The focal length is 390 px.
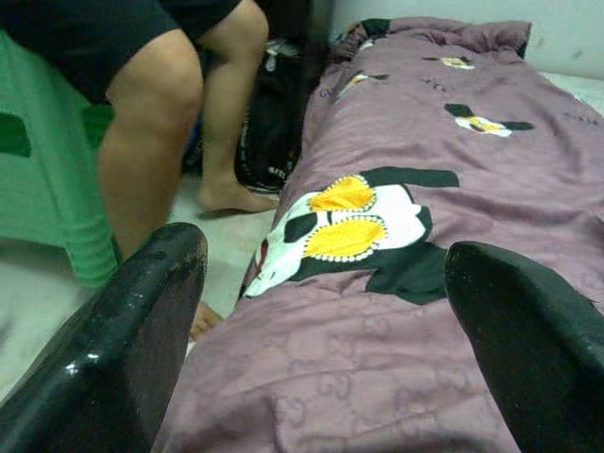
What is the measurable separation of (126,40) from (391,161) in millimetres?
359

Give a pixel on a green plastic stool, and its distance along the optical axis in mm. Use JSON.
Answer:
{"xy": [47, 179], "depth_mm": 679}

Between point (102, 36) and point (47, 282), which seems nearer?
point (102, 36)

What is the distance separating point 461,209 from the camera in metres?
0.35

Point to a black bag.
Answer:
(269,131)

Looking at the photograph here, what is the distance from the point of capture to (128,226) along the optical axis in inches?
24.43

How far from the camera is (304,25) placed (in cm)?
99.2

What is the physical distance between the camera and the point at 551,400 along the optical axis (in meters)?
0.06

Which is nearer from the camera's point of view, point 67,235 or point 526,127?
point 526,127

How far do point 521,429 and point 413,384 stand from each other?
10.2 cm

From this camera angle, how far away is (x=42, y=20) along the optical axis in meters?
0.47

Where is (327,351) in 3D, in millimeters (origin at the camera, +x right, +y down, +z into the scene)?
(12, 63, 191)

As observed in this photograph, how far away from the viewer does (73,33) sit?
0.47m

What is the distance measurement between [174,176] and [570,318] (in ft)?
1.92

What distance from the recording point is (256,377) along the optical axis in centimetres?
18.2

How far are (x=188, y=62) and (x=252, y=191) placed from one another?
2.156 feet

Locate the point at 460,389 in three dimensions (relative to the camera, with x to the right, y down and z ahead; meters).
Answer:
(0.069, 0.072, 0.168)

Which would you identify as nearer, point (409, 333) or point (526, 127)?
point (409, 333)

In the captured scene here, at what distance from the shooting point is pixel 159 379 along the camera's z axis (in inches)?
2.82
